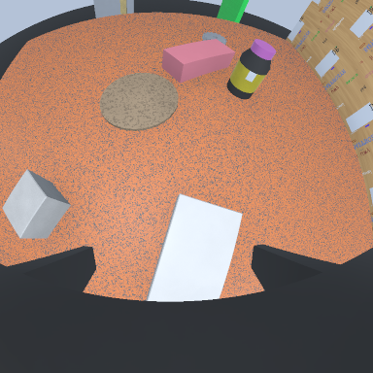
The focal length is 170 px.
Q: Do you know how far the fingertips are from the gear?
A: Looks like 39 centimetres.
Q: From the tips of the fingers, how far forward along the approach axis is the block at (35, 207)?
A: Approximately 1 centimetre.
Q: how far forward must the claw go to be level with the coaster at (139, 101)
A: 10 centimetres.
